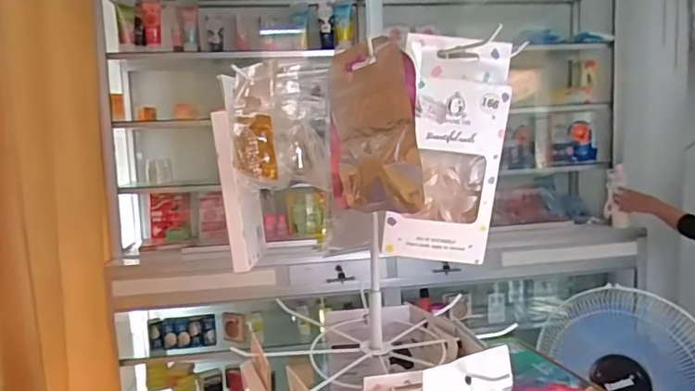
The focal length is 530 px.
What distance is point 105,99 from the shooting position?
1737 mm

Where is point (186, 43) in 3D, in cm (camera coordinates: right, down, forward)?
(-55.0, -52.1, 181.3)

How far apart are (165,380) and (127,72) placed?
113.2cm

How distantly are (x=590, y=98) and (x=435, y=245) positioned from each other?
2.016m

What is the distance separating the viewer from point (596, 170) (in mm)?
2089

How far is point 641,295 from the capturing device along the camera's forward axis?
1222mm

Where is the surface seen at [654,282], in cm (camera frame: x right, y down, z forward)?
(116.1, 32.8, 200.5)

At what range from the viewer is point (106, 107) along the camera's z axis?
1737mm

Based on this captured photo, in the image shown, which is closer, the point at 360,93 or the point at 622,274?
the point at 360,93

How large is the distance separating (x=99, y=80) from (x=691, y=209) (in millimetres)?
2156

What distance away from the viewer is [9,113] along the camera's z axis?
1.072 metres

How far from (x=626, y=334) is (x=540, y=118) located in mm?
1349

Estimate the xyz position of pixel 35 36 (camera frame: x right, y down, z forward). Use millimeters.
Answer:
(-742, -378, 1262)

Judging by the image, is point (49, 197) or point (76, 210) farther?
point (76, 210)

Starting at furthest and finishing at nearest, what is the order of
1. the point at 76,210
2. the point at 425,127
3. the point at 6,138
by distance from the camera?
the point at 76,210, the point at 6,138, the point at 425,127

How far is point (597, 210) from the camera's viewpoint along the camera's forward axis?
6.889 feet

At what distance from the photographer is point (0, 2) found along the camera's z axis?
1.074 meters

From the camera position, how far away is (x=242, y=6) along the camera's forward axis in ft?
6.298

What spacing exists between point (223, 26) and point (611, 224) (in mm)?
1638

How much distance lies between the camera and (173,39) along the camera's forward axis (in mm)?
1812

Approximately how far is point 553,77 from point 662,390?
4.625ft

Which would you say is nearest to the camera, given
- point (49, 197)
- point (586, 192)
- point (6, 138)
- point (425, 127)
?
point (425, 127)

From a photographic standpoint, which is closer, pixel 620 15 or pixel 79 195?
pixel 79 195
